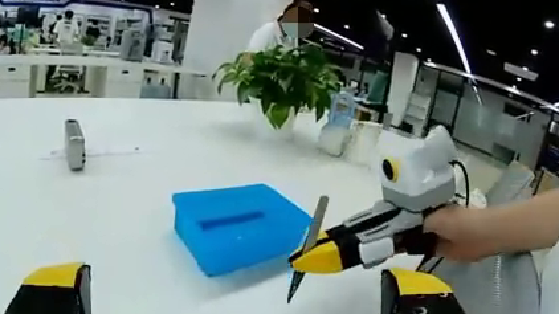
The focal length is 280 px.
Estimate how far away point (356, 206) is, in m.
0.545
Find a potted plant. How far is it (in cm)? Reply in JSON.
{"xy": [286, 81], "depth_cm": 75.3}
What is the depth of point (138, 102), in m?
1.085
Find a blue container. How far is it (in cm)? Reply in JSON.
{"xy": [233, 228], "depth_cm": 39.8}
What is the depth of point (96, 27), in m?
5.093
